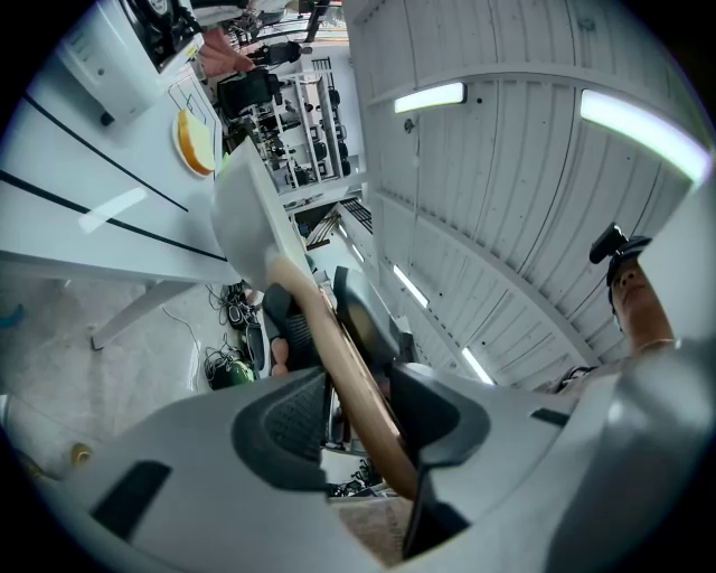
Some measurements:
[request] Checking: how far is the point at (458,206) from my camera right now, in feet?
[reply] 6.4
[request] Estimate depth: the point at (473,306). [feet]
[reply] 7.8
[request] the camera and the point at (489,161) less than 2 feet apart?
[reply] nope
